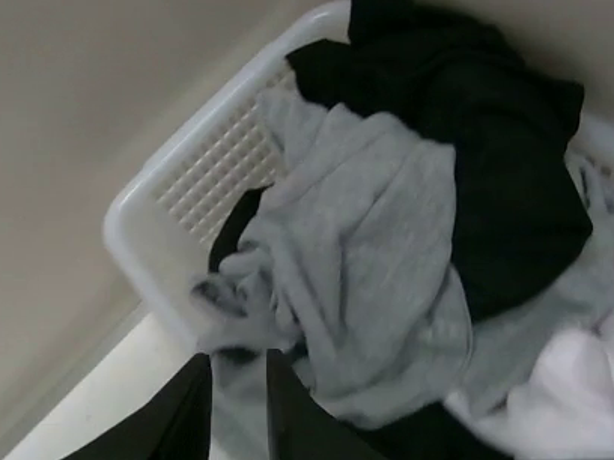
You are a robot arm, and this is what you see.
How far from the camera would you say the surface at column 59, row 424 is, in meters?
approximately 0.504 m
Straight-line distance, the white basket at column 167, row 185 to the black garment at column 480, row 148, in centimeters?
approximately 23.8 cm
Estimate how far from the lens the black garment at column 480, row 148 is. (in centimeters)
approximately 32.9 cm
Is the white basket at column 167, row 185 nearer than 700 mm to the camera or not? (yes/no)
yes
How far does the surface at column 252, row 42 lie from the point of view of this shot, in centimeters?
approximately 47.5 cm
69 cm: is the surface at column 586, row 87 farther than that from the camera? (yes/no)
no
